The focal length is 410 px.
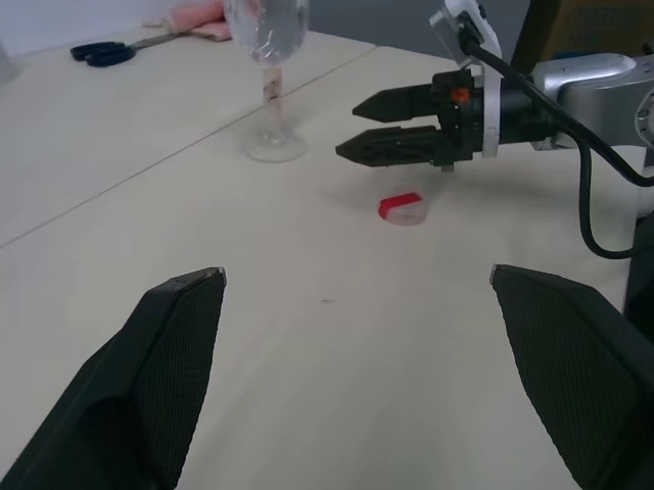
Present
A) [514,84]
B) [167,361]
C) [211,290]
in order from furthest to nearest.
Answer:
[514,84], [211,290], [167,361]

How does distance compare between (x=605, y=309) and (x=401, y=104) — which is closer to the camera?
(x=605, y=309)

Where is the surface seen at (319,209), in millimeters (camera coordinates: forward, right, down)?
(334, -7, -32)

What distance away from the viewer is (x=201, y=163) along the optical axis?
1.258ft

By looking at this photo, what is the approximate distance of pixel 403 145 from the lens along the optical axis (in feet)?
0.98

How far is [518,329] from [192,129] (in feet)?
1.37

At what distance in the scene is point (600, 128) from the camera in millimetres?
273

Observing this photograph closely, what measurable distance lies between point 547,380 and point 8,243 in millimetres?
361

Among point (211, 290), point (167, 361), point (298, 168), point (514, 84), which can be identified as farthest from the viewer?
point (298, 168)

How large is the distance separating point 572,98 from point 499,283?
0.775 ft

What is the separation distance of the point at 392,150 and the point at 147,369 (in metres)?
0.27

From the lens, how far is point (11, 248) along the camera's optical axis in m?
0.29

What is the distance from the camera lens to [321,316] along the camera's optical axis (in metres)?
0.26

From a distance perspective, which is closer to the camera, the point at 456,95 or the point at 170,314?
the point at 170,314

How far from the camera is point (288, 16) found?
0.31m

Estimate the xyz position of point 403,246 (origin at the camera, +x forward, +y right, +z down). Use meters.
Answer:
(0.306, 0.056, -0.001)

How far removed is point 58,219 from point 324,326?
0.772 ft

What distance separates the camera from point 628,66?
10.47 inches

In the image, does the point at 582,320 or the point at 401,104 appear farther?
the point at 401,104

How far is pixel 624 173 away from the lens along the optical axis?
0.869 feet

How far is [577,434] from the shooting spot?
70mm

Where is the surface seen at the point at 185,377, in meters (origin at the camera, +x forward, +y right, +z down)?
(0.074, -0.026, 0.024)

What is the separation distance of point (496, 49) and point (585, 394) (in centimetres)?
25.9
